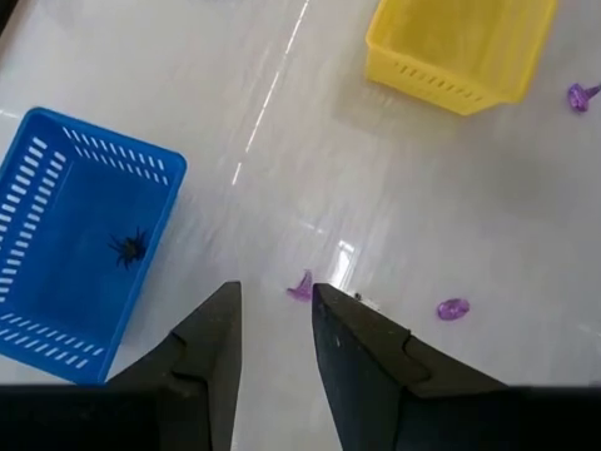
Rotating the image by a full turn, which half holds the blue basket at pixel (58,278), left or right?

Left.

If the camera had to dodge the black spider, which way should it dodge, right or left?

Right.

